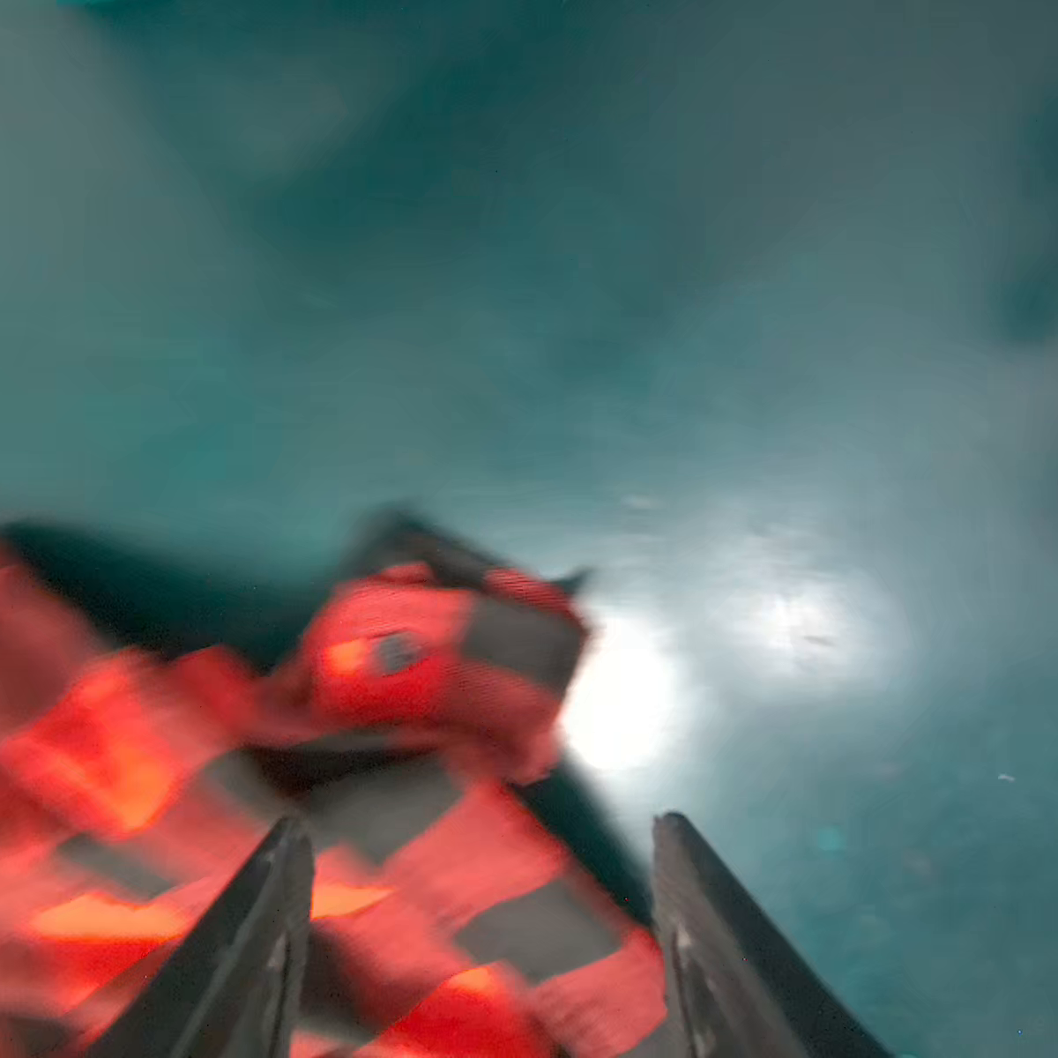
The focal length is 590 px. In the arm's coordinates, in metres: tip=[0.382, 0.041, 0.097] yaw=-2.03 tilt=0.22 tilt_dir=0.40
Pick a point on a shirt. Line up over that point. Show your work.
Shirt: at (411, 658)
Where the gripper would land: (497, 625)
Error right in the picture ~ -0.022 m
Error up in the picture ~ -0.009 m
Picture right, in the arm's axes = (cos(yaw), sin(yaw)) = (cos(-2.03), sin(-2.03)) = (-0.443, -0.896)
Picture up, in the arm's axes = (-sin(yaw), cos(yaw)) = (0.896, -0.443)
Move = error right * picture right + error up * picture up = -0.022 * (-0.443, -0.896) + (-0.009) * (0.896, -0.443) = (0.002, 0.024) m
Target = tip + move = (0.382, 0.041) + (0.002, 0.024) = (0.384, 0.065) m
Distance to move = sqrt(0.002**2 + 0.024**2) = 0.024 m
Lined up before moving (within 0.02 m)? 0.024 >= 0.02, so no
